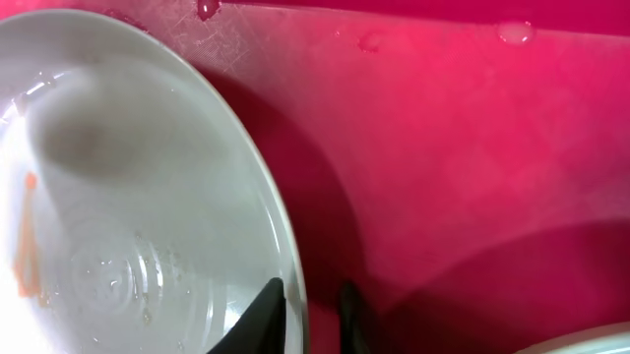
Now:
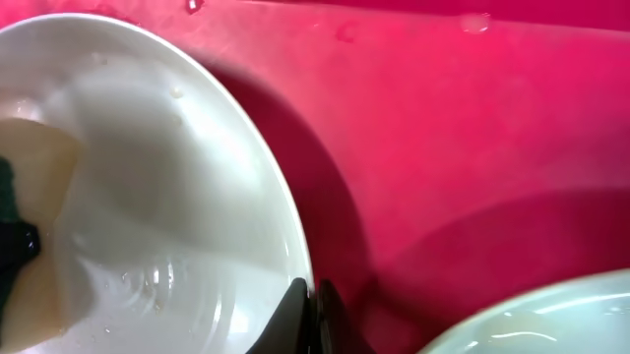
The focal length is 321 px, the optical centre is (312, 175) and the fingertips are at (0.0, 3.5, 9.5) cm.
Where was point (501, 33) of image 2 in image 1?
[547, 44]
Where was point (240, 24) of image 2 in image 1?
[255, 30]
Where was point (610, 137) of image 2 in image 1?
out of view
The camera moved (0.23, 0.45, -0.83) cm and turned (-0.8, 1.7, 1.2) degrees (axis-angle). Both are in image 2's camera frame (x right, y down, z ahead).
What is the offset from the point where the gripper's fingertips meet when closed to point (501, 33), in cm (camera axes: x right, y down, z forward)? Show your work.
Match in image 1: (547, 44)
Lens distortion: small
With the camera's turn undone = (547, 44) rotated by (0.8, -1.7, -1.2) degrees = (531, 37)
Parallax in x = 531 - 501 = 30 px
Pixels from centre = 531 - 312 = 219 px
Depth = (focal length · move right - pixels from centre · move ahead) / parallax = (321 · 0.23 - 219 · (-0.83)) / 30 = (73.83 - (-181.77)) / 30 = 255.6 / 30 = 8.5 cm
Right of the camera = (x - centre x) · depth / focal length = (501 - 312) · 8.5 / 321 = 5.0 cm
Down from the camera = (y - centre y) · depth / focal length = (33 - 175) · 8.5 / 321 = -3.8 cm
Offset = (right, down, depth) - fingertips = (5.0, -3.8, 8.5) - (0.0, 3.5, 9.5) = (5.0, -7.3, -1.0) cm
Between the fingers? no
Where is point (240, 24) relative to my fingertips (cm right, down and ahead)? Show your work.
Match in image 1: (255, 30)
Lens distortion: small
With the camera's turn undone = (255, 30) rotated by (0.8, -1.7, -1.2) degrees = (242, 25)
Parallax in x = 242 - 240 = 2 px, too small to triangulate
Depth by eye ≈ 10.9 cm
Right of the camera = (x - centre x) · depth / focal length = (240 - 312) · 10.9 / 321 = -2.4 cm
Down from the camera = (y - centre y) · depth / focal length = (24 - 175) · 10.9 / 321 = -5.1 cm
Offset = (right, down, depth) - fingertips = (-2.4, -5.1, 10.9) - (0.0, 3.5, 9.5) = (-2.4, -8.6, 1.4) cm
Between the fingers? no
